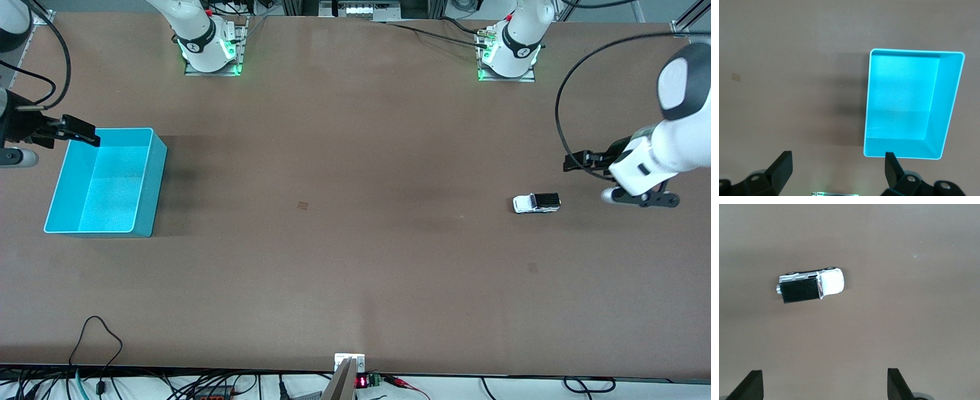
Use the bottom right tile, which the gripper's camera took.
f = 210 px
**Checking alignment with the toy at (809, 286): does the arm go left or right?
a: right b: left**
b: left

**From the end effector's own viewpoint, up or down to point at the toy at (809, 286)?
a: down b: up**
b: up

